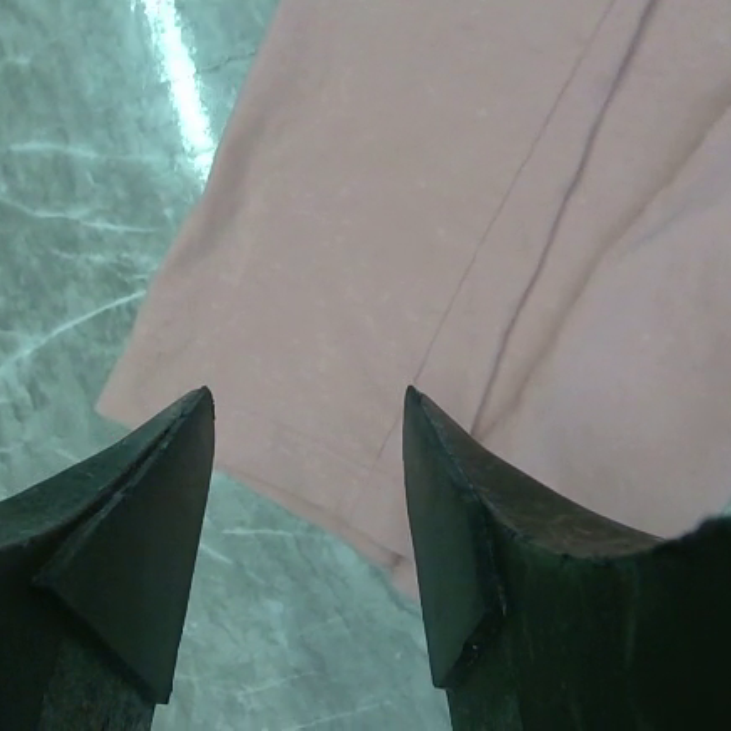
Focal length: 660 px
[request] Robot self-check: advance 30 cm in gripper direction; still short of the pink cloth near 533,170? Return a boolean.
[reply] false
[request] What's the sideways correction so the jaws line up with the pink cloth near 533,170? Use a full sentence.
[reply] The lateral offset of the pink cloth near 533,170 from the gripper fingertips is 8.3 cm right.
